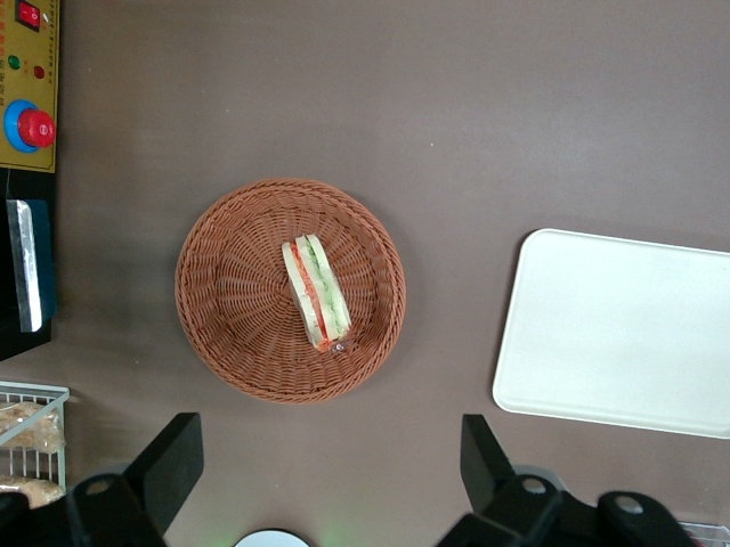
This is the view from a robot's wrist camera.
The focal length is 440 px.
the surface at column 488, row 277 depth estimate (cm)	60.6
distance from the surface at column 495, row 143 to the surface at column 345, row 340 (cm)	32.8
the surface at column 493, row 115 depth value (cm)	56.4
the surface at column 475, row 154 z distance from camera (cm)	57.4
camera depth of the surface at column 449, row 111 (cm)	56.4
